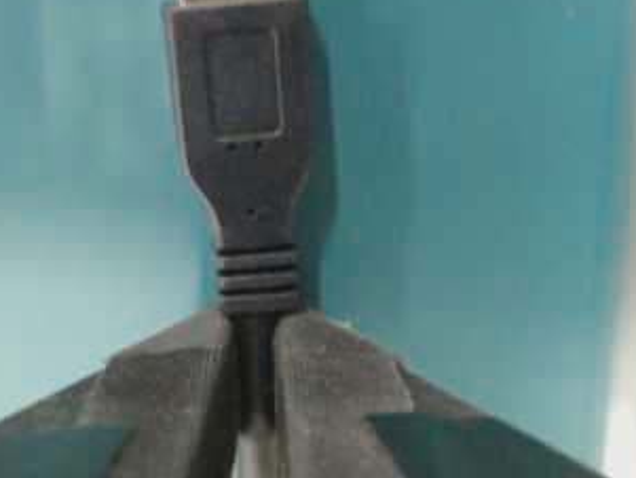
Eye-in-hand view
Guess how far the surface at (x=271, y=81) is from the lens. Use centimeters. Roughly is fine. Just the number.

16

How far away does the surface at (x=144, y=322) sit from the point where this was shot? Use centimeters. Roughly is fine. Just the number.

16

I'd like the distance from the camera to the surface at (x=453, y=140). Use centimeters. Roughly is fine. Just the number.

16

